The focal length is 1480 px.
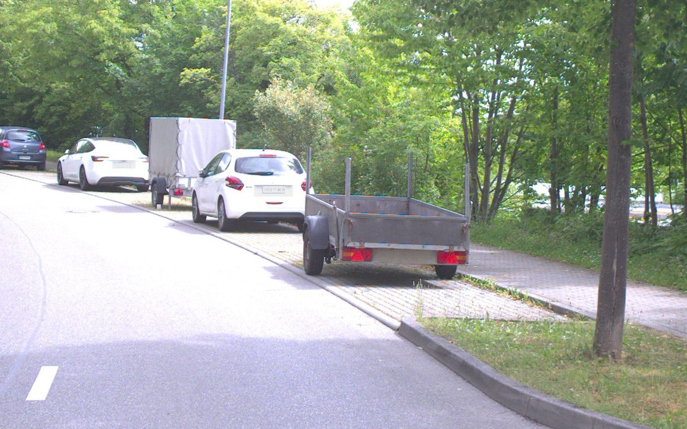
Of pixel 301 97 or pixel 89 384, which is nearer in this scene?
pixel 89 384

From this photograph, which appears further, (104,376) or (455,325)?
(455,325)

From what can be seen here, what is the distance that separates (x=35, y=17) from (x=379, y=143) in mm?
23567

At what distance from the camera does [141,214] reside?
3104 cm

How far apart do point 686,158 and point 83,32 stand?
33241 millimetres

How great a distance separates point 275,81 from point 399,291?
92.1 feet

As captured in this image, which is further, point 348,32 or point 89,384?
point 348,32

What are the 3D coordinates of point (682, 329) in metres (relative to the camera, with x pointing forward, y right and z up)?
(13.34, 3.05, -1.03)

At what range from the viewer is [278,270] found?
19318mm

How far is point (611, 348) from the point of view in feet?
35.6

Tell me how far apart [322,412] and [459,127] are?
2518 centimetres

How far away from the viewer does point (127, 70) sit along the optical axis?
48635mm

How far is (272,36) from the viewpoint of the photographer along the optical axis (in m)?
43.0

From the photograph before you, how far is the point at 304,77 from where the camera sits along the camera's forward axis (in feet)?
137

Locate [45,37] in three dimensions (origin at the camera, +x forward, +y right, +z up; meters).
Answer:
(55.28, -11.15, 6.61)

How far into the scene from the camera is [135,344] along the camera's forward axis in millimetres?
12199

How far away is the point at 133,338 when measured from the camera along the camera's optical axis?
1256cm

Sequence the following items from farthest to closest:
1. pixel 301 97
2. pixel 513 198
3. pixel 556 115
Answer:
pixel 301 97, pixel 513 198, pixel 556 115

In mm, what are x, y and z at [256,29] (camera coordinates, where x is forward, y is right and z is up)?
(43137, -2533, 5367)

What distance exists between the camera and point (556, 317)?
14.7 metres

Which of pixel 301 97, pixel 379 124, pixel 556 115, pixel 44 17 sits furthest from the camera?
pixel 44 17

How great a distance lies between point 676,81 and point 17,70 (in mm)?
42483

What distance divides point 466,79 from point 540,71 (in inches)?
200
